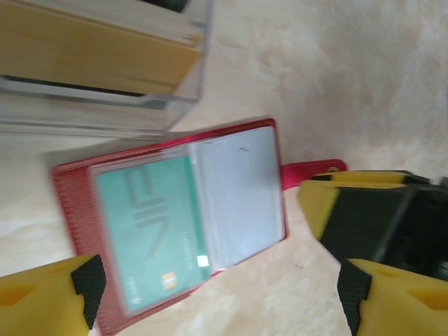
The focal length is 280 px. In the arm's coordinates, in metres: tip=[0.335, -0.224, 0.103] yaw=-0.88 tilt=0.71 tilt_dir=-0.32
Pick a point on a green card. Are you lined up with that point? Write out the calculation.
Green card: at (155, 227)
Where the gripper would land, going straight down: (140, 218)
Offset right in the image ≈ 0.009 m
Offset up in the image ≈ -0.008 m
Image right, in the arm's axes = (cos(yaw), sin(yaw)) = (cos(-0.88), sin(-0.88)) = (0.637, -0.771)
Image up, in the arm's axes = (-sin(yaw), cos(yaw)) = (0.771, 0.637)
Move = offset right * image right + offset up * image up = 0.009 * (0.637, -0.771) + (-0.008) * (0.771, 0.637) = (0.000, -0.012) m
Target = tip + move = (0.335, -0.224) + (0.000, -0.012) = (0.335, -0.236) m
Distance to move = sqrt(0.000^2 + (-0.012)^2) = 0.012 m
Lined up (within 0.02 m)? 0.012 < 0.02, so yes
